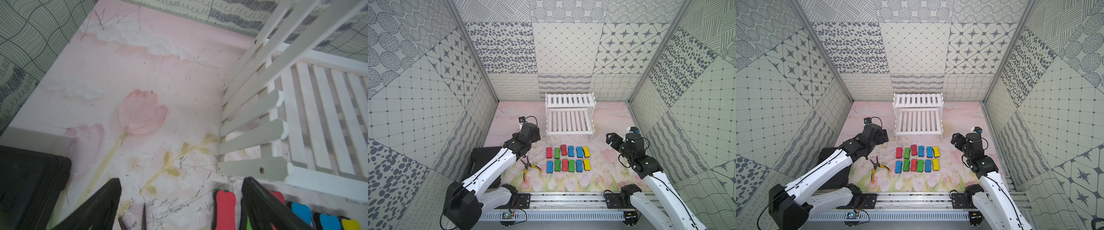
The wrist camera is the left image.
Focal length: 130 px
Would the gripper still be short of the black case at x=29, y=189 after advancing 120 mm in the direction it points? No
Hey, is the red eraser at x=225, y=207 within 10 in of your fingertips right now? Yes
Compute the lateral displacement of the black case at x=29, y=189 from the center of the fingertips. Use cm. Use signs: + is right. -20.8
